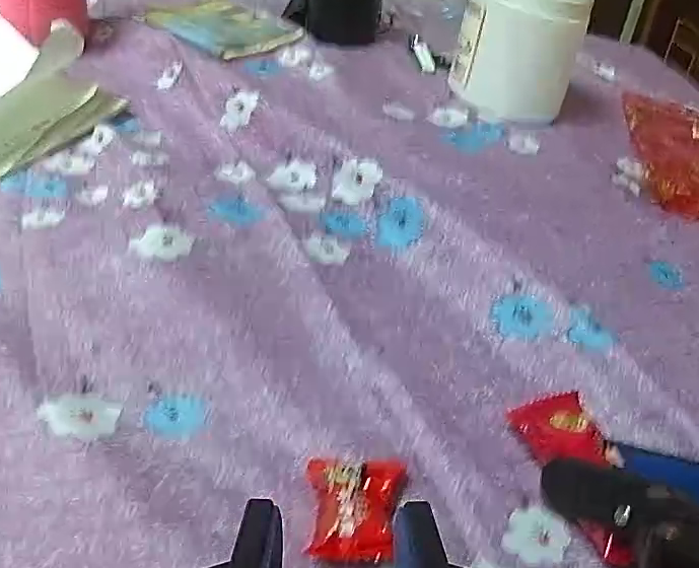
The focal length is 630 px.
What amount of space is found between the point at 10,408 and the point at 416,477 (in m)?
0.142

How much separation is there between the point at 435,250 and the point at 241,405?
0.115m

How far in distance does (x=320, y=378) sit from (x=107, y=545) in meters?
0.095

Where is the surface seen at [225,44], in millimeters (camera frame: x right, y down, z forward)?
(-90, -182, 439)

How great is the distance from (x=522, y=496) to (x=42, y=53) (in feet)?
1.051

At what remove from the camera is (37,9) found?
378mm

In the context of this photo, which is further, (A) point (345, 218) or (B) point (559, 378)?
(A) point (345, 218)

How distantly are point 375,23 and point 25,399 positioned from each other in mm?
408

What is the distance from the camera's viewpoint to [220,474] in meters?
0.189

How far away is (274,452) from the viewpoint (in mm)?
198

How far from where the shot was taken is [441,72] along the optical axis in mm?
469

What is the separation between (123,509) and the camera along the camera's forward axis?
0.570ft

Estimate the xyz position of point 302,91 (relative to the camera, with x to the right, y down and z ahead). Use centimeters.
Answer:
(-3.0, -12.8, 40.1)

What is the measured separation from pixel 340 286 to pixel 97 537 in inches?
5.46

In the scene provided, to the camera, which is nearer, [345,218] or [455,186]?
[345,218]

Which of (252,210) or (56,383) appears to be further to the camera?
(252,210)

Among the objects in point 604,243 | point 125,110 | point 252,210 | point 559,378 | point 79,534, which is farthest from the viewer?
point 125,110

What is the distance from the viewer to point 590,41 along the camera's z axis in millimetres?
603

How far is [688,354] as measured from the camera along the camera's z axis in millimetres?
269

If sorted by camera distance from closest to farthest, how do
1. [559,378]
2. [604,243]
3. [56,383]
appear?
[56,383] → [559,378] → [604,243]

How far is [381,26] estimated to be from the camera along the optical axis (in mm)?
523

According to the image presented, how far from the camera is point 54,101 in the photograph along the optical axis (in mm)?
321

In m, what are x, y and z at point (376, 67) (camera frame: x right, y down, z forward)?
(0.021, -0.164, 0.454)
